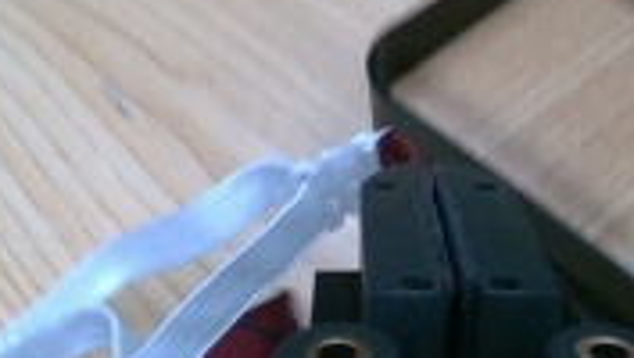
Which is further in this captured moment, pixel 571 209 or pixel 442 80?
pixel 442 80

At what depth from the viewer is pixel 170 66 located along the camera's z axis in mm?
246

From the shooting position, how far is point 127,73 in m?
0.246

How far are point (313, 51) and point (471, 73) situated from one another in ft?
0.170

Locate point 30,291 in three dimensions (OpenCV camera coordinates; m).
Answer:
(-0.072, 0.029, 0.201)

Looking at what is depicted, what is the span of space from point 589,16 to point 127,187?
0.470ft

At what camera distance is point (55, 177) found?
22.3 cm

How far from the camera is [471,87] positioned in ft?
0.710

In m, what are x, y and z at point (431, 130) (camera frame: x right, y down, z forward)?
(0.027, -0.011, 0.182)

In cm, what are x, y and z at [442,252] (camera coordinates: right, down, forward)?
(1.5, 0.9, 9.0)

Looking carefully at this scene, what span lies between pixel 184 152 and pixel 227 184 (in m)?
0.023

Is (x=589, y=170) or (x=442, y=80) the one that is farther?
(x=442, y=80)

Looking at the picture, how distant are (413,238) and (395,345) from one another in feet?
0.069

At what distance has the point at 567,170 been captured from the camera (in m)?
0.197

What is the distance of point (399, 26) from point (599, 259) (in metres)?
0.082

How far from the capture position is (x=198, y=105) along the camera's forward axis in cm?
23.5

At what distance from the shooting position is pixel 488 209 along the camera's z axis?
9.8cm

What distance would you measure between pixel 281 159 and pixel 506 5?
0.083m

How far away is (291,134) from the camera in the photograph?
0.738 feet

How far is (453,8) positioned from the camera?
21.5cm
